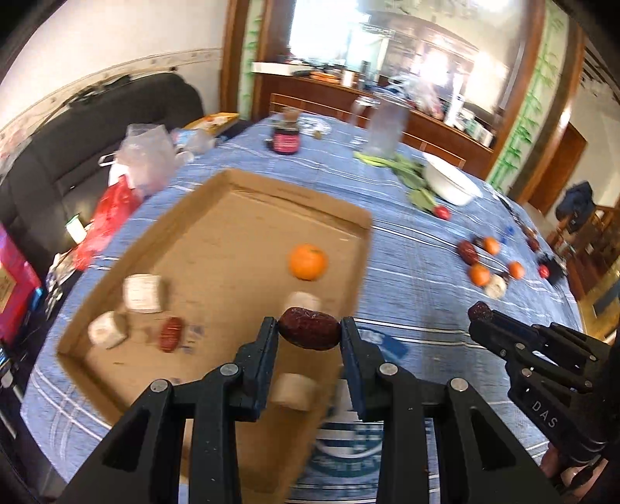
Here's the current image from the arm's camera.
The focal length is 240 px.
Operator: Of pixel (398, 191) and pixel (451, 250), is the latter farther from the camera? Return a boolean.
Robot: false
Operator: Of pixel (209, 328) and pixel (480, 286), is the latter farther from the camera? Return a boolean.
Robot: true
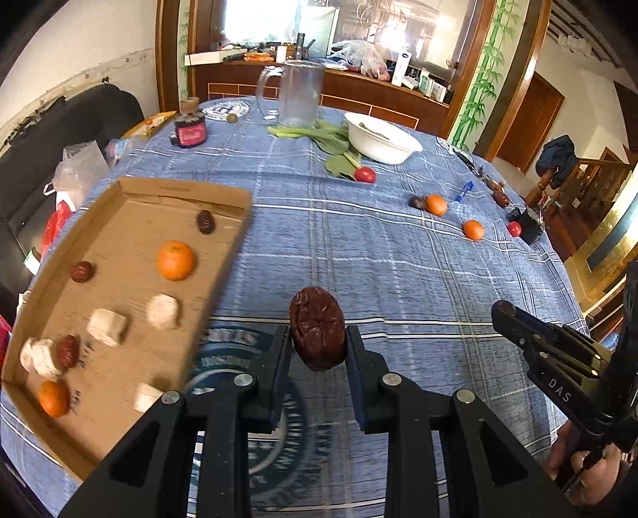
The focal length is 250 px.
Operator: Of pixel (270, 165) and pixel (400, 368), is the latter farther from the camera? Return a boolean.
Robot: false
Operator: Of pixel (485, 292) and pixel (357, 372), is the latter farther from the camera? Return a boolean.
Robot: false
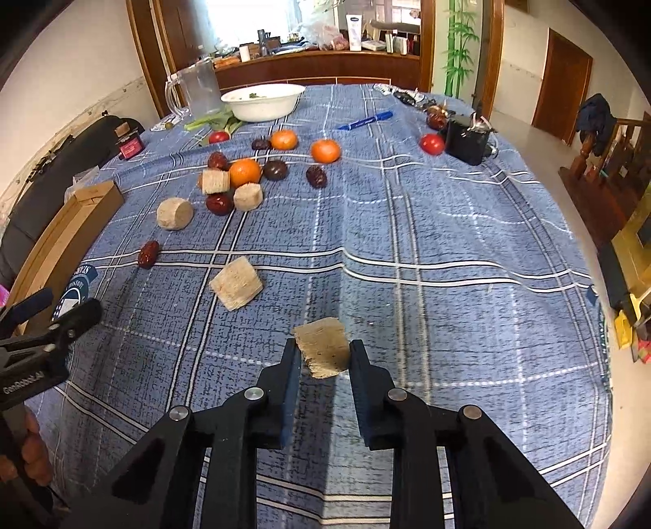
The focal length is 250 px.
Operator: Of pixel (459, 252) and pixel (440, 387), is the latter farther from the camera? Return a boolean.
Robot: false
Operator: Of pixel (281, 432) and pixel (291, 193), is the latter farther from the camera? Return a boolean.
Robot: true
